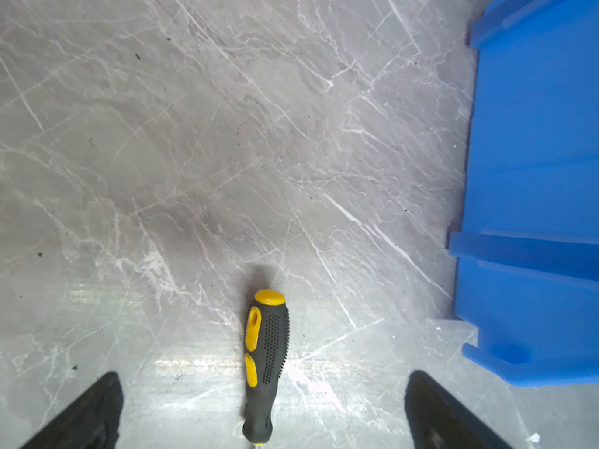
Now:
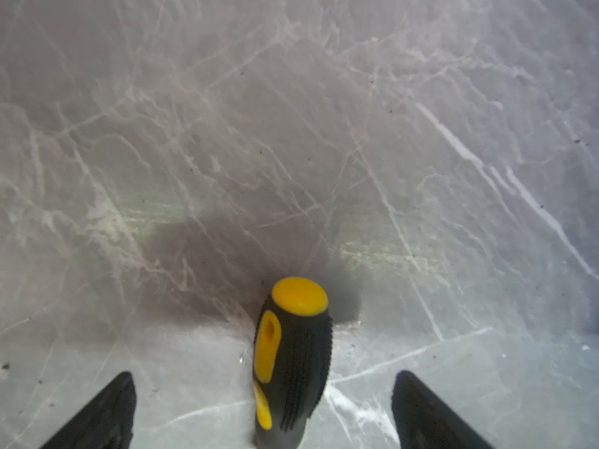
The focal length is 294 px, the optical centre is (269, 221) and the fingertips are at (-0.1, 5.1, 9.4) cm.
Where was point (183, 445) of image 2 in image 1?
[194, 422]
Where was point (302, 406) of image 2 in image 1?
[275, 365]
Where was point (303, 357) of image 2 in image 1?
[274, 333]
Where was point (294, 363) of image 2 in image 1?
[269, 337]
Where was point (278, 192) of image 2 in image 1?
[254, 242]
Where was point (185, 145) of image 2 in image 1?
[203, 218]
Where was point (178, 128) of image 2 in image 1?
[199, 209]
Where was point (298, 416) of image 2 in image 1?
[273, 371]
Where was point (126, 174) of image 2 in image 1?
[169, 235]
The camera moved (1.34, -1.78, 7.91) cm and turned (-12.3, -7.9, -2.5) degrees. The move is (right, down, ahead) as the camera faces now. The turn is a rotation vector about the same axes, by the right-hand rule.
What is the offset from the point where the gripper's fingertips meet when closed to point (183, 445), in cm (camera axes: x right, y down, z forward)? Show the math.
Same point in image 1: (194, 422)
Lens distortion: small
Without the rotation = (194, 422) rotated by (12.3, 7.9, 2.5) degrees = (235, 334)
Parallax in y = 334 - 445 = -111 px
Pixels from centre = 334 - 221 = 113 px
Depth = (focal length * move down - pixels from centre * move ahead) / parallax = (294 * (-1.78) - 113 * 7.91) / (-111) = (-523.32 - 893.83) / (-111) = -1417.15 / (-111) = 12.8 cm
Right of the camera ~ -3.7 cm
Down from the camera ~ 9.1 cm
Offset = (right, down, depth) - fingertips = (-3.7, 9.1, 12.8) - (-0.1, 5.1, 9.4) = (-3.6, 4.0, 3.4) cm
Between the fingers? no
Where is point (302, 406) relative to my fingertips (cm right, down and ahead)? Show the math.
Same point in image 1: (275, 365)
Lens distortion: small
Without the rotation = (275, 365) rotated by (12.3, 7.9, 2.5) degrees = (309, 295)
Parallax in y = 295 - 406 = -111 px
Pixels from centre = 295 - 221 = 74 px
Depth = (focal length * move down - pixels from centre * move ahead) / parallax = (294 * (-1.78) - 74 * 7.91) / (-111) = (-523.32 - 585.34) / (-111) = -1108.66 / (-111) = 10.0 cm
Right of the camera ~ 1.1 cm
Down from the camera ~ 5.9 cm
Offset = (right, down, depth) - fingertips = (1.1, 5.9, 10.0) - (-0.1, 5.1, 9.4) = (1.2, 0.8, 0.6) cm
Between the fingers? yes
